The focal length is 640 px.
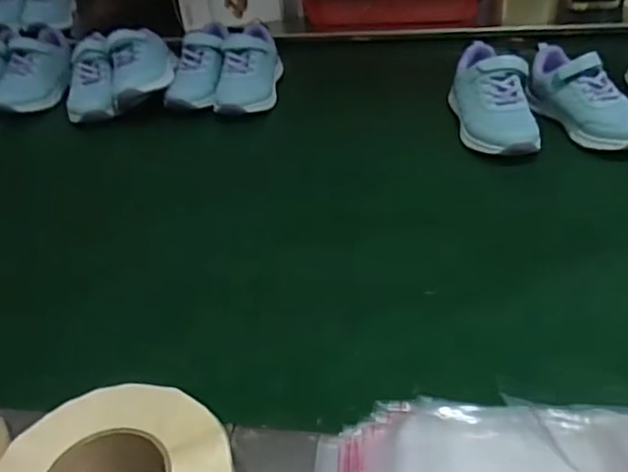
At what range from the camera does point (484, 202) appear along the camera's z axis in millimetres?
660

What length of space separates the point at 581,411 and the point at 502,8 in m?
0.782

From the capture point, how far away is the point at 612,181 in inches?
27.47

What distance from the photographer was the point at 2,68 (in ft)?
3.121

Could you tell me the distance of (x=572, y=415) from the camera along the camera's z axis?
438 mm

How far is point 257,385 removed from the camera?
526mm

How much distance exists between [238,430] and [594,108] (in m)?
0.549

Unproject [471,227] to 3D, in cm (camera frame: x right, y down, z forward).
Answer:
(15.8, -0.9, 64.3)

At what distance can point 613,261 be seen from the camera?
22.86 inches

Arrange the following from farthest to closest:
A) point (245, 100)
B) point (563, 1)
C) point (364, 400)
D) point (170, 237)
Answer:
1. point (563, 1)
2. point (245, 100)
3. point (170, 237)
4. point (364, 400)

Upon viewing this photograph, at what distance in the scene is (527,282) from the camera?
1.895 ft

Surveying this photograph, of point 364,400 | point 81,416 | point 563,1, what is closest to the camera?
point 81,416

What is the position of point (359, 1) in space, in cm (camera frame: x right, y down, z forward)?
(7.3, -37.6, 102.4)

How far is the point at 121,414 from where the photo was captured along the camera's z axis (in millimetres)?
433

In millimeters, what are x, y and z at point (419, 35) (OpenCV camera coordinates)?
(178, -337, 1077)

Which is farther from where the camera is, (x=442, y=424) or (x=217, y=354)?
(x=217, y=354)

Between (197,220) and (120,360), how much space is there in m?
0.239

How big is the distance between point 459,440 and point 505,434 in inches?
1.25

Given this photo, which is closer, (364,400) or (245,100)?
(364,400)

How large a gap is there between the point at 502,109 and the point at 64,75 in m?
0.646

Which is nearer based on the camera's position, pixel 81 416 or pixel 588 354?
pixel 81 416

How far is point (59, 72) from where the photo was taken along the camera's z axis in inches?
38.62

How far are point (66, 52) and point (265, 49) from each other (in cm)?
32.5
